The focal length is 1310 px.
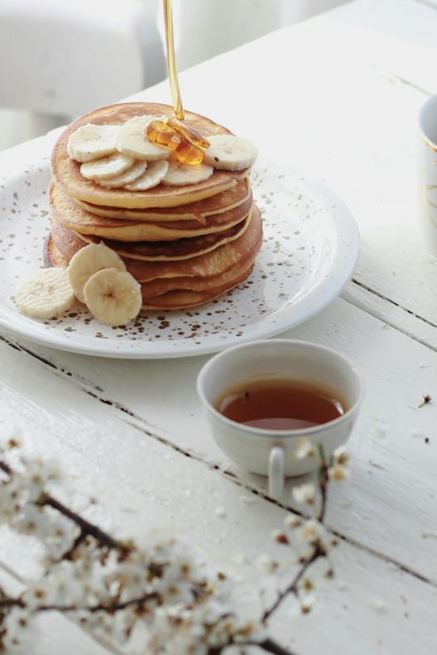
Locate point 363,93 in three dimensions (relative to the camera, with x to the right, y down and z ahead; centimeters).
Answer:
(14, -23, 129)

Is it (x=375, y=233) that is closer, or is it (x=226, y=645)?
(x=226, y=645)

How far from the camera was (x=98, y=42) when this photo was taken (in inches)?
57.8

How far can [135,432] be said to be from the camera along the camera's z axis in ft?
2.91

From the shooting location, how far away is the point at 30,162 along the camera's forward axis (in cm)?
114

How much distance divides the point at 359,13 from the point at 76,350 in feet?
2.27

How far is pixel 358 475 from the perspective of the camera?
0.85 meters

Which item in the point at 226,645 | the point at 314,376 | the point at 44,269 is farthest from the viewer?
the point at 44,269

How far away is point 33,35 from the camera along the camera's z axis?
148cm

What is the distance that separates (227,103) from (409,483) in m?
0.55

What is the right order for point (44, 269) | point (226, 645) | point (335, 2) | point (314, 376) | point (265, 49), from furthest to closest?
point (335, 2)
point (265, 49)
point (44, 269)
point (314, 376)
point (226, 645)

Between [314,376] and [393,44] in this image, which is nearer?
[314,376]

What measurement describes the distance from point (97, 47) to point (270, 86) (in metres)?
0.27

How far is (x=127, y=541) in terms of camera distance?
636 millimetres

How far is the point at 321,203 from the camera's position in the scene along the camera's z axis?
1.07m

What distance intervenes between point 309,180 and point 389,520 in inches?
15.0

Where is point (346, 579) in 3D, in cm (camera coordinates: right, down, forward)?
(8, 15, 77)

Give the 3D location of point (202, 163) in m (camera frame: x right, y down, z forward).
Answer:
(-0.01, -0.12, 0.97)

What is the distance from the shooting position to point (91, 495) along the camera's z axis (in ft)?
2.72

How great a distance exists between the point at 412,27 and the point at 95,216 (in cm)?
59

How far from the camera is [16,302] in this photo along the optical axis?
3.17 feet

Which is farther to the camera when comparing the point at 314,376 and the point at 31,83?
the point at 31,83

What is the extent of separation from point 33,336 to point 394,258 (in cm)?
31
